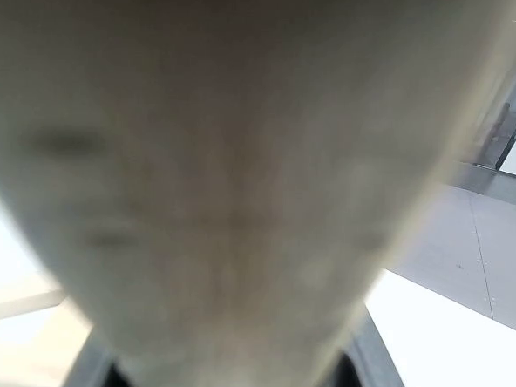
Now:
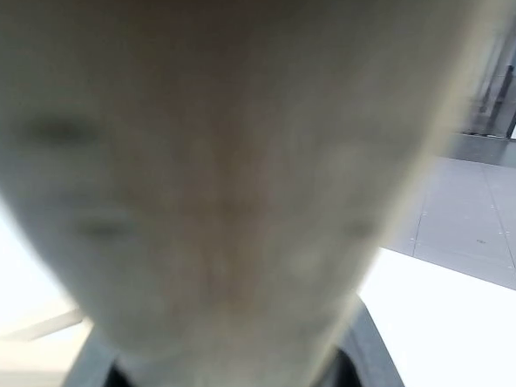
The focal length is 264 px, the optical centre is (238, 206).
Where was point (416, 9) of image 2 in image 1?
out of view
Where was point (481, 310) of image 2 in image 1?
[469, 340]
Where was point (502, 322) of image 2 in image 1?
[489, 355]
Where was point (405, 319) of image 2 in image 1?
[394, 342]
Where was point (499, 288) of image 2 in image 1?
[487, 319]
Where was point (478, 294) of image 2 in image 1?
[466, 322]
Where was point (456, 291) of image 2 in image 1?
[445, 317]
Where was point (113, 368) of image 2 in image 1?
on the gripper
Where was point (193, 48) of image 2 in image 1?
out of view
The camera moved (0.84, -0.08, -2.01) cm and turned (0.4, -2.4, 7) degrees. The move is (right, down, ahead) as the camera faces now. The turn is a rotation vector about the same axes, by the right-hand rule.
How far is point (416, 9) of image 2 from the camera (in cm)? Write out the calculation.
In image 1: out of view, so can't triangulate
Estimated depth ~ 3.7 cm
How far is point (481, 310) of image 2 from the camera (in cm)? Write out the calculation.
In image 1: (469, 340)
Lens distortion: small
Without the rotation = (469, 340) rotated by (-0.4, 2.4, -7) degrees = (506, 317)
Parallax in x = 506 - 481 = 25 px
Pixels from centre = 506 - 238 = 268 px
Depth = (focal length * move right - pixels from centre * move ahead) / parallax = (264 * 0.84 - 268 * (-2.01)) / 25 = (221.76 - (-538.68)) / 25 = 760.44 / 25 = 30.4 cm
